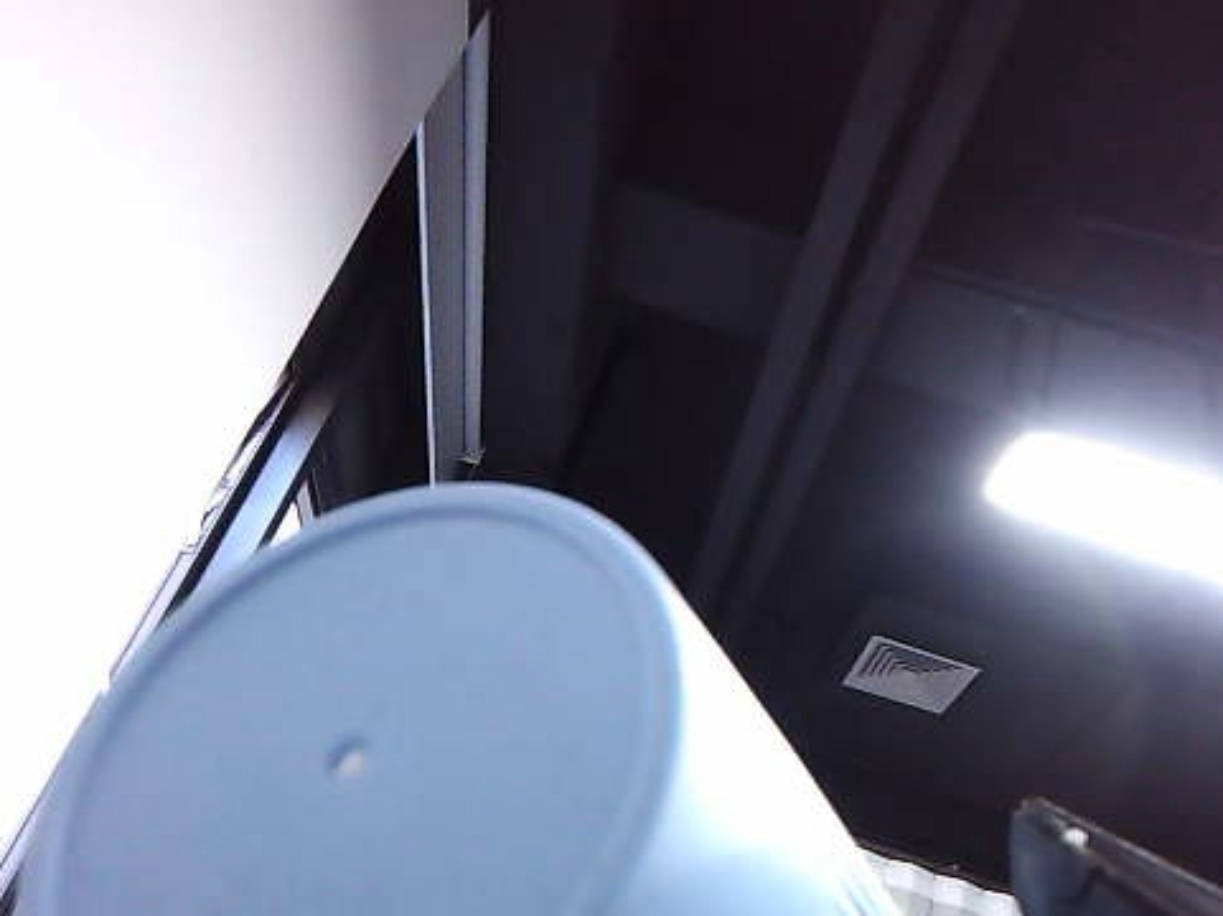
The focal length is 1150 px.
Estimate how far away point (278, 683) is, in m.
0.089
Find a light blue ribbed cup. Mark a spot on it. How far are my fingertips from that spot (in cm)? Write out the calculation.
Where the fingertips would meet: pixel (626, 845), depth ≈ 13.3 cm
Light blue ribbed cup: pixel (428, 866), depth ≈ 7.6 cm
Forward = object depth − fingertip depth = 7.6 − 13.3 = -5.7 cm
Right of the fingertips ≈ -1.3 cm
Down from the fingertips ≈ -1.0 cm
Total distance = √(forward² + right² + down²) = √((-5.7)² + (-1.3)² + (-1.0)²) = 5.9 cm
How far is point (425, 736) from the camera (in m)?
0.082
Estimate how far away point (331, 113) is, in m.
1.515
